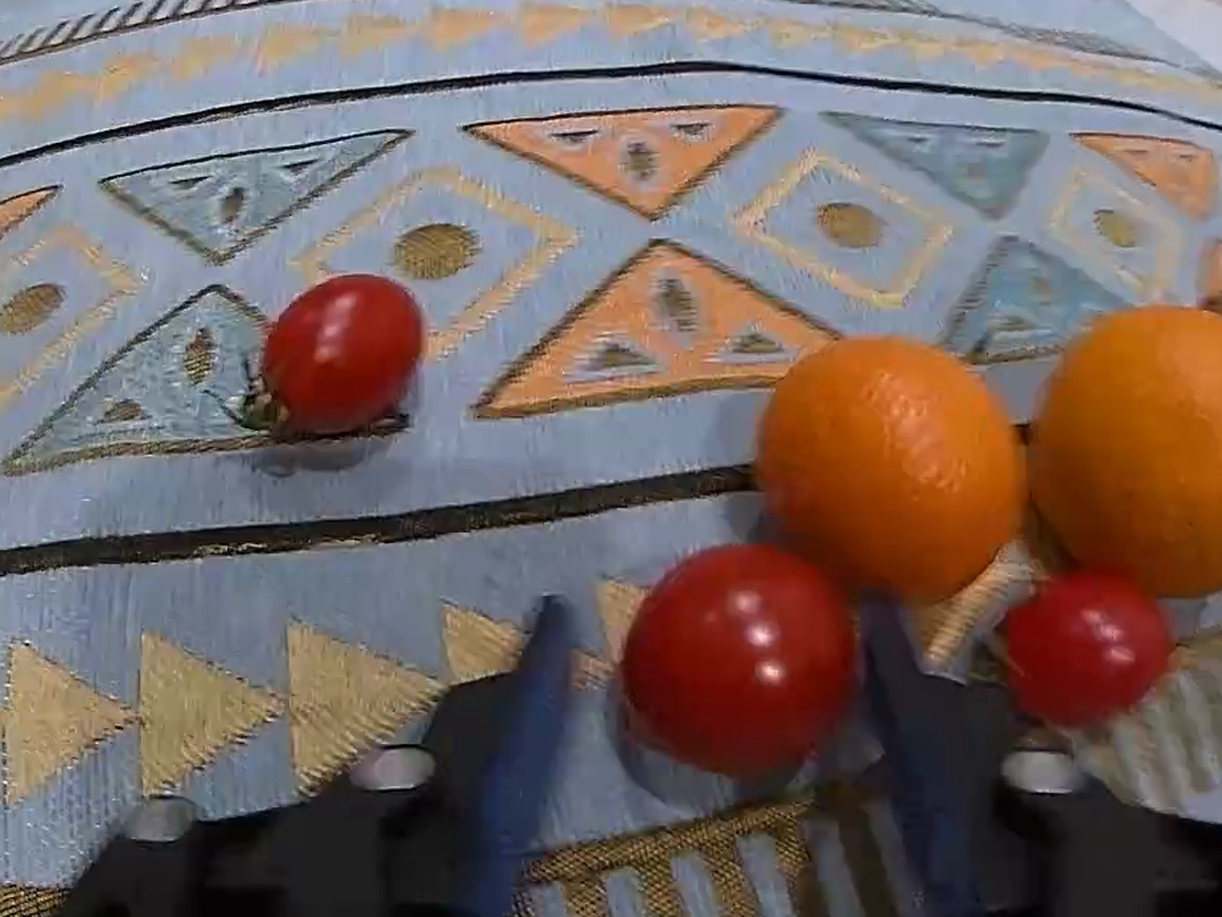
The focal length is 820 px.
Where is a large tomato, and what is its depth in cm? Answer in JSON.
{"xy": [737, 677], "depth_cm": 9.9}
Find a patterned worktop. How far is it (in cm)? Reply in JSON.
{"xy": [50, 625], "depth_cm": 10.2}
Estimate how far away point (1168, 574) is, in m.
0.131
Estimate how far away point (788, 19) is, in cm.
25.9
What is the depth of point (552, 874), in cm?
10.4
